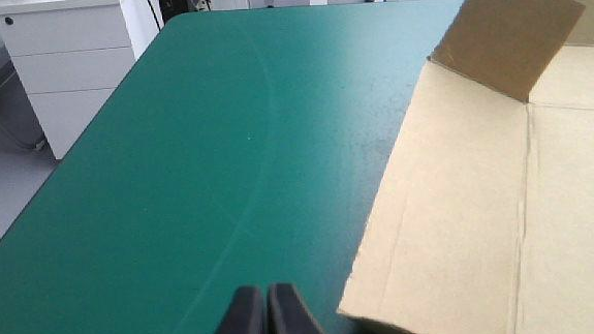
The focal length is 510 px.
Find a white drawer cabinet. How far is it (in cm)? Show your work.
Location: (79, 50)
Endpoints: (21, 81), (161, 19)
Apparent size = √((161 − 21)² + (81 − 19)²) = 153 px
Real size ≈ 54.1 cm
Depth = focal length × real size / apparent size = 510 × 54.1 / 153 = 180.3 cm
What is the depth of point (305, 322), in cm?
9.6
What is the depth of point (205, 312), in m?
0.33
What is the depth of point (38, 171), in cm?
204.2
